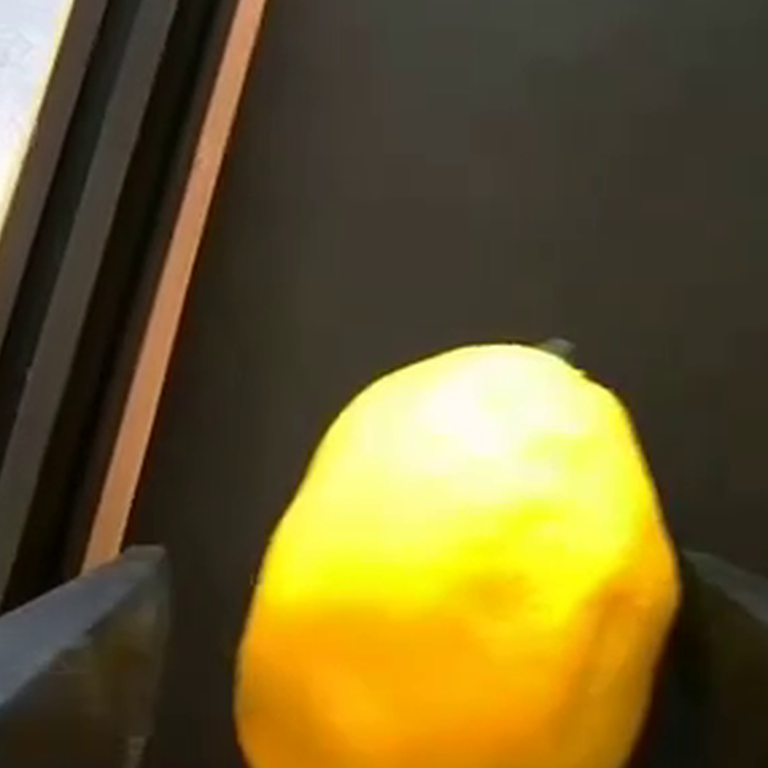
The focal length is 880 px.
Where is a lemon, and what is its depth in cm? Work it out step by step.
Pixel: (462, 607)
Opposite edges: (258, 578), (650, 690)
Apparent size = √((650 - 258)² + (690 - 578)²) = 408 px
Actual size ≈ 4.7 cm
Distance = focal length · actual size / apparent size = 880 · 4.7 / 408 = 10.1 cm
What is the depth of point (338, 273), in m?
0.14
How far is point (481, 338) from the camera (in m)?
0.13
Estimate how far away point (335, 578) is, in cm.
9.8
